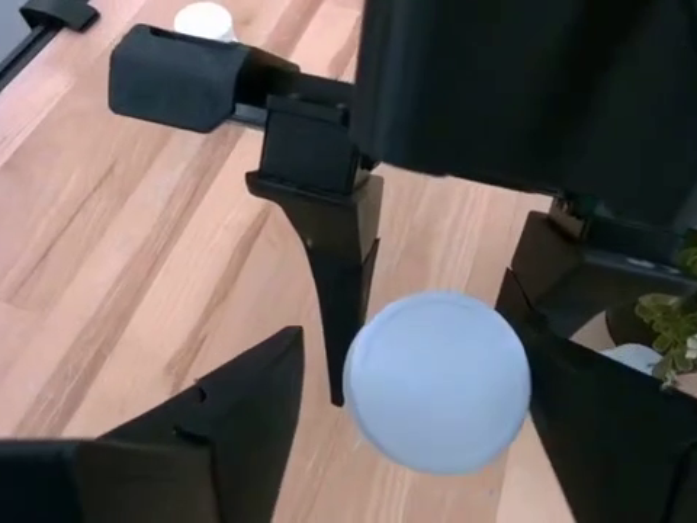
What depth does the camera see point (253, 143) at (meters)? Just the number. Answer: 0.352
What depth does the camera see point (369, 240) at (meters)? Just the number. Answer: 0.137
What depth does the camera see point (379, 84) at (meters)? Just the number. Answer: 0.063
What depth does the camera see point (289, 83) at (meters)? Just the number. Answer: 0.121
